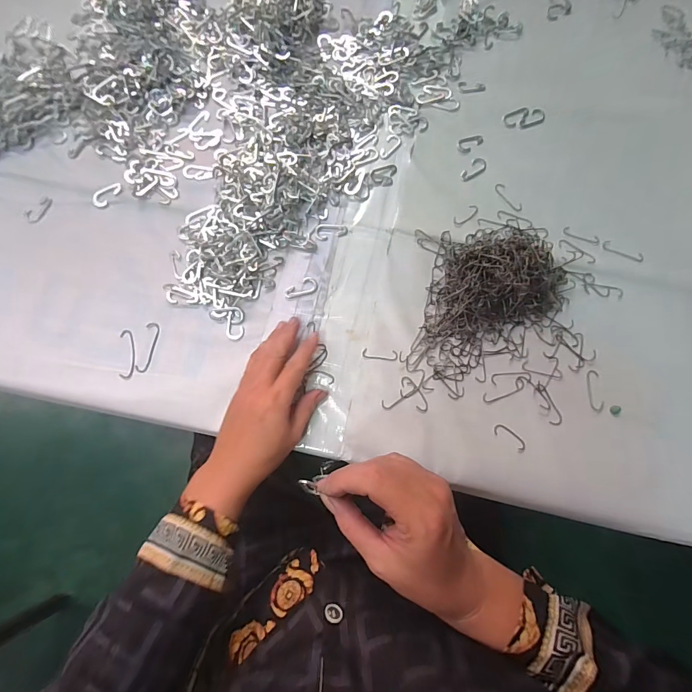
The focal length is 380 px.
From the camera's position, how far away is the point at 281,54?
18.51 inches

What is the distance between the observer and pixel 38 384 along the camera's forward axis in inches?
14.92

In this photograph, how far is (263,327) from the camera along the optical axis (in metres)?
0.41

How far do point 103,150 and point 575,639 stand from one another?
2.129 ft

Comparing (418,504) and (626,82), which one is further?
(626,82)

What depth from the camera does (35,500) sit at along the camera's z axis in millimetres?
1267

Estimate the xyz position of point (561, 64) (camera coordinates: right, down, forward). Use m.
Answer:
(0.286, -0.374, 0.506)

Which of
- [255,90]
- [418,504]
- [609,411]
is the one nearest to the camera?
[418,504]

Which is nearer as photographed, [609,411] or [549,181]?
[609,411]

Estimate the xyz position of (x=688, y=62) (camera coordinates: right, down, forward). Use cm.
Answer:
(44.8, -37.1, 49.7)

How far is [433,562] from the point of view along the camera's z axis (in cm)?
22.4

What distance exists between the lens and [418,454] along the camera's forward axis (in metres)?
0.38

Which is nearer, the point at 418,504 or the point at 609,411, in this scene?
the point at 418,504

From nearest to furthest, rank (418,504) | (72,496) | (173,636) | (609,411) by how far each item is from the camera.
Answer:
(418,504), (173,636), (609,411), (72,496)

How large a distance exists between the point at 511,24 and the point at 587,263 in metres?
0.35

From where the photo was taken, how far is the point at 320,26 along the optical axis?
511 millimetres

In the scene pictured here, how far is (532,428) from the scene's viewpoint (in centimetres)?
38.5

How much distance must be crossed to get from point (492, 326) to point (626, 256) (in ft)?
0.60

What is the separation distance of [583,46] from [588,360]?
0.44 metres

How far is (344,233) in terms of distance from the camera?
436 millimetres

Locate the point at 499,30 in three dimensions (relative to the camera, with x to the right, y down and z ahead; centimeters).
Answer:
(20.5, -42.3, 51.0)

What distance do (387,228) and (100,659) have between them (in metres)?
0.45

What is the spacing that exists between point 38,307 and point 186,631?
1.174ft
